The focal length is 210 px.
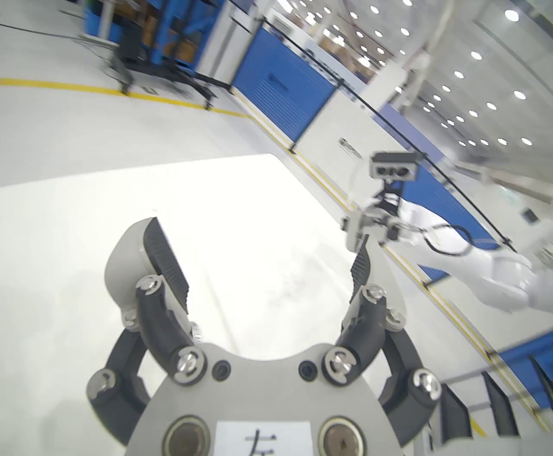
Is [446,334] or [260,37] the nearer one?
[446,334]

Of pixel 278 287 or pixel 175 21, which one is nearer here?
pixel 278 287

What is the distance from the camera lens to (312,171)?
127.55 inches

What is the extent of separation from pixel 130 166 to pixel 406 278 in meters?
3.24

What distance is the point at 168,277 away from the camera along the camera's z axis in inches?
3.50

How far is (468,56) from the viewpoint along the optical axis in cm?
363.7

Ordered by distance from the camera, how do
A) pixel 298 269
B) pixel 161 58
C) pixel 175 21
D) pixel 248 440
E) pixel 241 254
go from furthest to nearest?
pixel 161 58 → pixel 175 21 → pixel 298 269 → pixel 241 254 → pixel 248 440

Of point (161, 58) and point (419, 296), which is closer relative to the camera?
point (161, 58)

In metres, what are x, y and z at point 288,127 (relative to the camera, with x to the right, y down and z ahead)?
(0.303, -1.571, 3.168)

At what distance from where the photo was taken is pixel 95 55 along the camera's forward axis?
1.72 m

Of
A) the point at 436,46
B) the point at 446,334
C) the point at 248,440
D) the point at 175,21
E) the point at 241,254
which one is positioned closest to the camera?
the point at 248,440

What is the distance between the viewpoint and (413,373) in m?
0.07

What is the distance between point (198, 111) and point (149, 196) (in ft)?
7.67

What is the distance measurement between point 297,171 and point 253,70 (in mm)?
1763

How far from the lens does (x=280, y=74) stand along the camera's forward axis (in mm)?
2954

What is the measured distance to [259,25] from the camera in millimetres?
2794

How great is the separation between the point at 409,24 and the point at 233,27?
4033mm

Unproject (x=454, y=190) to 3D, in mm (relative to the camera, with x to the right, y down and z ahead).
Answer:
(2312, -471, 2447)

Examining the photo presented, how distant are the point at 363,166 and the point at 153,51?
107.15 inches

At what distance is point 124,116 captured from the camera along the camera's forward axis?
1463 mm

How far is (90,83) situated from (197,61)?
1.52 meters

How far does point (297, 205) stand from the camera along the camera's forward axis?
656 mm

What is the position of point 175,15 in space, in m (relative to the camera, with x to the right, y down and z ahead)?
(-0.928, -2.109, 1.868)
